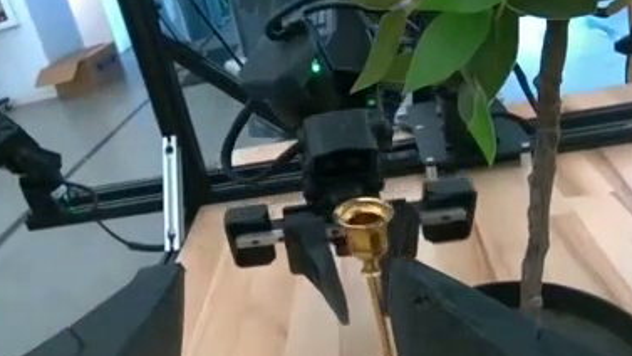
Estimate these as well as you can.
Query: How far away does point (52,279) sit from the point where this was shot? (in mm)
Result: 2272 mm
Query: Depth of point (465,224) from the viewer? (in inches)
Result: 16.7 in
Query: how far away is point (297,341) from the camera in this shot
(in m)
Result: 0.472 m
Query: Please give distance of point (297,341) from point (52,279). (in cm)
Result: 216.2 cm
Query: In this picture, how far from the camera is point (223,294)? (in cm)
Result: 55.1 cm
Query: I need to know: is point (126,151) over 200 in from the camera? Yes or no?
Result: no
